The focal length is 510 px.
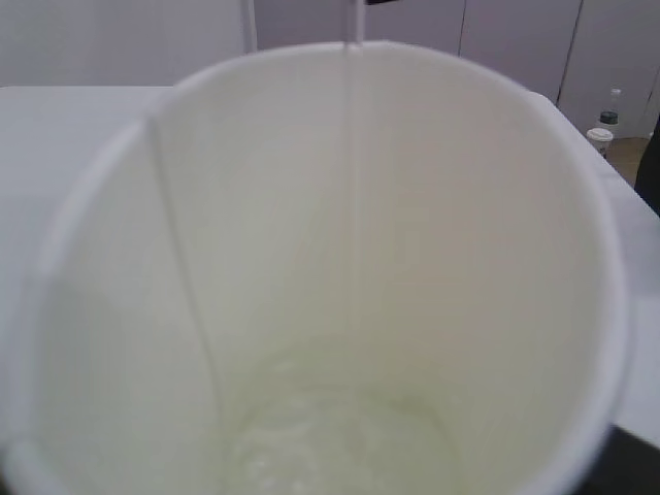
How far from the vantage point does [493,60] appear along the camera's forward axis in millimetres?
1735

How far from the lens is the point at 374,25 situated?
1697 mm

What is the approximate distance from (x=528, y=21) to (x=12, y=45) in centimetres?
151.9

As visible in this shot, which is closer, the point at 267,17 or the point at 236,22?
the point at 236,22

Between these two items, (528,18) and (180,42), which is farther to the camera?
(528,18)

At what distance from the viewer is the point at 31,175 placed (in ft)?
1.278

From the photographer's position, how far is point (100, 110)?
0.503m

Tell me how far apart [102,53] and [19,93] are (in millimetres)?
234

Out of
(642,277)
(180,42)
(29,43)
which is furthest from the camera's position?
(180,42)

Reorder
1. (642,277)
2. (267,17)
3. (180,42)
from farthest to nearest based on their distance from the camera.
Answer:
(267,17)
(180,42)
(642,277)

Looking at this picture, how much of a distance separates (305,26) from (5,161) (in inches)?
53.52

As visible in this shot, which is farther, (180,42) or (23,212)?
(180,42)

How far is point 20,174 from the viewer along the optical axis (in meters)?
0.391

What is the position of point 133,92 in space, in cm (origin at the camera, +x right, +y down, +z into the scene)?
(-21.1, -14.9, 54.9)

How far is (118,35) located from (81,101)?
299 millimetres

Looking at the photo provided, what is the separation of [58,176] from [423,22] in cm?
154.0

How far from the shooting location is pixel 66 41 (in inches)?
26.92

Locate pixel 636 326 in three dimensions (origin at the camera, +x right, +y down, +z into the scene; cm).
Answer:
(15.4, 4.8, 25.7)

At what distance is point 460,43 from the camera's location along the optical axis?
170.5cm

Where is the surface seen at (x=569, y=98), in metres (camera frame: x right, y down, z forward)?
(0.835, -0.461, 1.782)

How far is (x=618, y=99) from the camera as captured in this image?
69.63 inches

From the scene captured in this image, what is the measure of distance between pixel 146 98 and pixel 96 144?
114mm

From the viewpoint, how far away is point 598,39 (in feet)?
5.420
